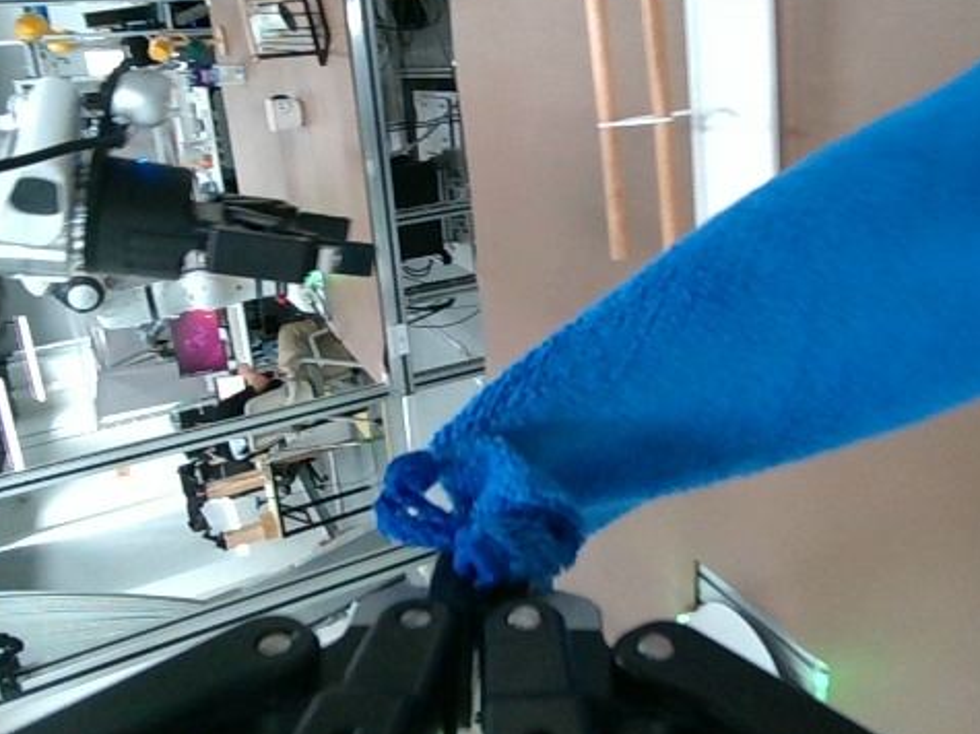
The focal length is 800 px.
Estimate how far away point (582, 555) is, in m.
1.210
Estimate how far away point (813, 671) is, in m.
0.789
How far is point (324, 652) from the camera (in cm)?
11.7
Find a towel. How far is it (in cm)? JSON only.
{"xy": [832, 349], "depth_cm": 16.8}
